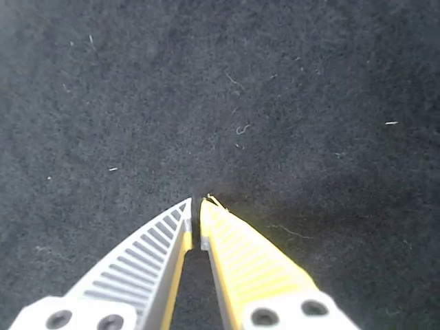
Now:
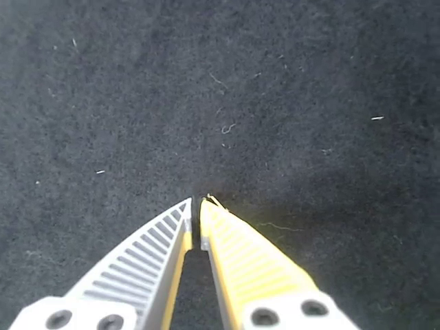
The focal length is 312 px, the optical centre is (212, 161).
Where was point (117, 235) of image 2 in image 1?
[127, 233]
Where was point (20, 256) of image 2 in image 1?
[29, 251]
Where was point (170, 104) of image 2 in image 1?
[185, 103]
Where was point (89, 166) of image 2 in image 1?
[102, 163]
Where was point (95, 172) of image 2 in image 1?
[108, 169]
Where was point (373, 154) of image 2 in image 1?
[386, 159]
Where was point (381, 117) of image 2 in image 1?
[395, 122]
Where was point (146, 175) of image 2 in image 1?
[158, 174]
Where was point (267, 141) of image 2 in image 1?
[280, 143]
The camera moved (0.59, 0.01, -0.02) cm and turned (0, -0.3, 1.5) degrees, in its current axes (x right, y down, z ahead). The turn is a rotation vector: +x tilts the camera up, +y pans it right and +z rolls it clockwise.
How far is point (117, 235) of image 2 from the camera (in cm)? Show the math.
Match in image 1: (127, 233)
Lens distortion: small
Corrected for the turn = (127, 233) rotated by (0, 0.3, -1.5) degrees = (131, 235)
Shift in x = 131 − 117 = 14 px
Pixels from centre = 131 − 212 = -81 px
Depth = (focal length × move right − pixels from centre × move ahead) / shift = (312 × 0.59 − (-81) × (-0.02)) / 14 = (184.08 − 1.62) / 14 = 182.46 / 14 = 13.0 cm
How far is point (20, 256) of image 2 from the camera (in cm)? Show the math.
Match in image 1: (29, 251)
Lens distortion: small
Corrected for the turn = (29, 251) rotated by (0, 0.3, -1.5) degrees = (34, 255)
Shift in x = 34 − 20 = 14 px
Pixels from centre = 34 − 212 = -178 px
Depth = (focal length × move right − pixels from centre × move ahead) / shift = (312 × 0.59 − (-178) × (-0.02)) / 14 = (184.08 − 3.56) / 14 = 180.52 / 14 = 12.9 cm
